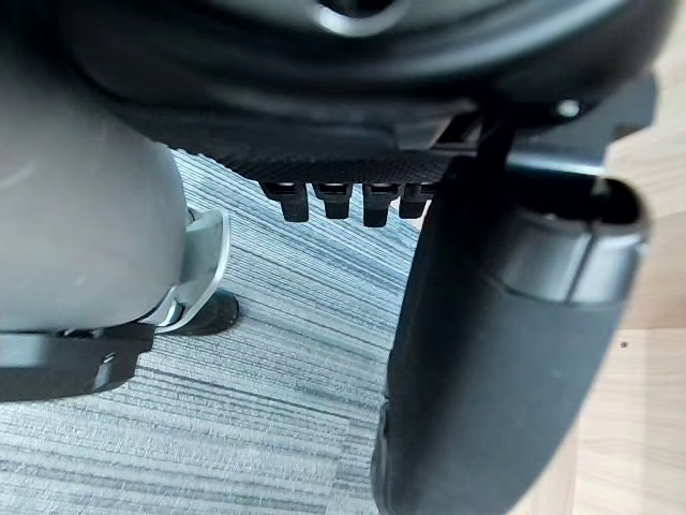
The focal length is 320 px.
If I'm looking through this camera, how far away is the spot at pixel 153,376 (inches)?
About 14.8 inches
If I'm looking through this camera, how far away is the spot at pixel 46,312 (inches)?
About 3.4 inches
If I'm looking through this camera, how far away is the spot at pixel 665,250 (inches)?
About 14.7 inches
